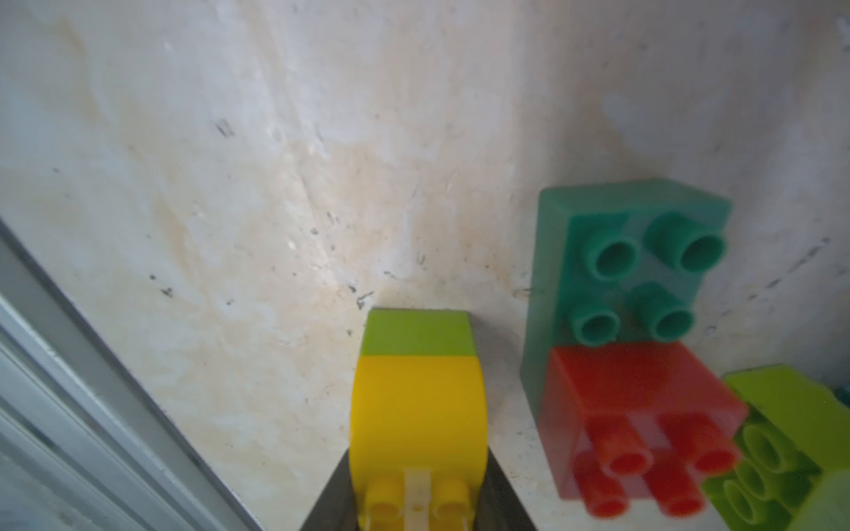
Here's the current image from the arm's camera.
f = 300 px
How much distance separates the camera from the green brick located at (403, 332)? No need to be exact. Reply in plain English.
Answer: From where the picture was taken, the green brick located at (403, 332) is about 8 centimeters away.
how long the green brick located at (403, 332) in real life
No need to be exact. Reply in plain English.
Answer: Judging from the image, the green brick located at (403, 332) is about 3 centimeters long.
